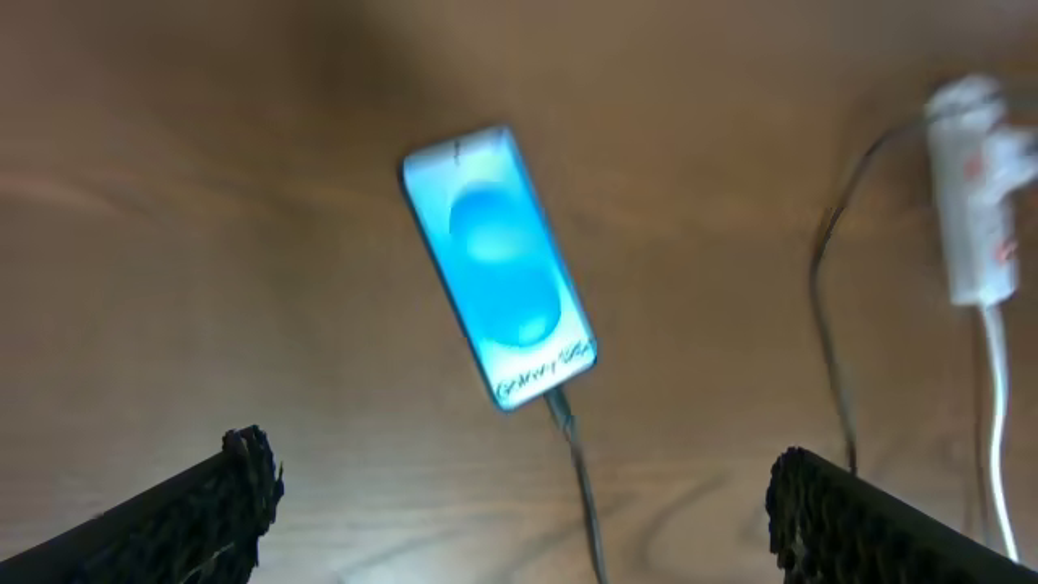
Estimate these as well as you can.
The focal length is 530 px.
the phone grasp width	7 centimetres
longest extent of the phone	16 centimetres
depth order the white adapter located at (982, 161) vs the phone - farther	the white adapter
